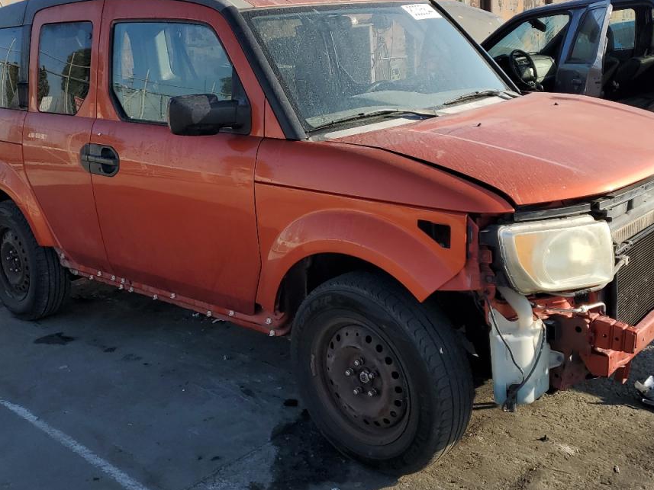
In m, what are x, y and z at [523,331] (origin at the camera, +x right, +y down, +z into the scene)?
(0.71, 0.31, 2.85)

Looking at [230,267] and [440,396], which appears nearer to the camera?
[440,396]

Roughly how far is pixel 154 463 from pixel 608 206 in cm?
220

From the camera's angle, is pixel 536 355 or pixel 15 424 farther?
pixel 15 424

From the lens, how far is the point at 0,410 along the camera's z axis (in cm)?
410

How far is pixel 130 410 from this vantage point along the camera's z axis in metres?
4.01

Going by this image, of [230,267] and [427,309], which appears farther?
[230,267]

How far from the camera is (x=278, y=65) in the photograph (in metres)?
3.48

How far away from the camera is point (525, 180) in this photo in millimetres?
2825

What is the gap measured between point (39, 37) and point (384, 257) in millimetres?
2906

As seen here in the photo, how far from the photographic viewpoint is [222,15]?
357 cm

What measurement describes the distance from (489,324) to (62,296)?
3302 millimetres

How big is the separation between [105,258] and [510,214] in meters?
2.55

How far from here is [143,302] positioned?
5577 millimetres

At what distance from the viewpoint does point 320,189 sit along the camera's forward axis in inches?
125

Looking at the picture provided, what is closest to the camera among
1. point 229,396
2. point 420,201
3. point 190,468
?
point 420,201

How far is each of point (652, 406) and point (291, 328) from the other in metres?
1.70

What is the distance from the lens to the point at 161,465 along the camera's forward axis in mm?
3481

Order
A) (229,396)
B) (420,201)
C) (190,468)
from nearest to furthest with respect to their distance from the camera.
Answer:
(420,201), (190,468), (229,396)

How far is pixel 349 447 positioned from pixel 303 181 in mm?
1134

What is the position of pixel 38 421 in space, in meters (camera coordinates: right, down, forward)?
(-1.44, 0.88, 3.95)

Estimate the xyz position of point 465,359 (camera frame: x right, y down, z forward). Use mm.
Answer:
(527, 435, 3030)

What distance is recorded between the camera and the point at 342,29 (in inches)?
149
